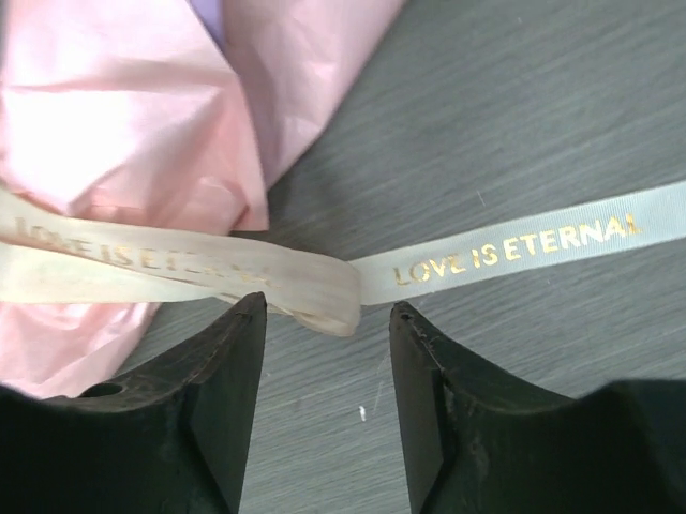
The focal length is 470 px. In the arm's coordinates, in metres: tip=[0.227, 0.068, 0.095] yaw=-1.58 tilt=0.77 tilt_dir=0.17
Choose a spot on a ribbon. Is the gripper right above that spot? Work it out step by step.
Ribbon: at (30, 256)
Going straight down, the gripper lands at: (343, 289)
Offset right in the picture ~ -0.126 m
Offset up in the picture ~ 0.013 m
Picture right, in the arm's axes = (cos(yaw), sin(yaw)) = (cos(-1.58), sin(-1.58)) = (-0.009, -1.000)
Picture up, in the arm's axes = (-sin(yaw), cos(yaw)) = (1.000, -0.009)
Move = offset right * picture right + offset up * picture up = -0.126 * (-0.009, -1.000) + 0.013 * (1.000, -0.009) = (0.014, 0.126) m
Target = tip + move = (0.227, 0.068) + (0.014, 0.126) = (0.241, 0.194) m
Length of the move = sqrt(0.014**2 + 0.126**2) = 0.127 m
Lined up (within 0.02 m)? 0.127 >= 0.02, so no
